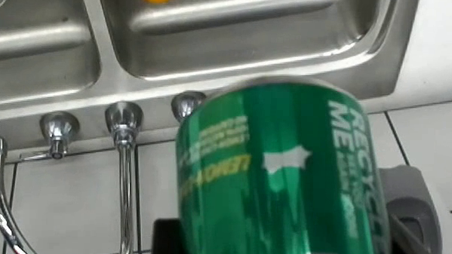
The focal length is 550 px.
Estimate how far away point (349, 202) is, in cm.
13.3
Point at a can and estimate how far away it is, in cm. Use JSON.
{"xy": [281, 202], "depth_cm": 13.1}
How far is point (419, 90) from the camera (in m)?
0.854
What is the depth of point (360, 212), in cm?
13.3
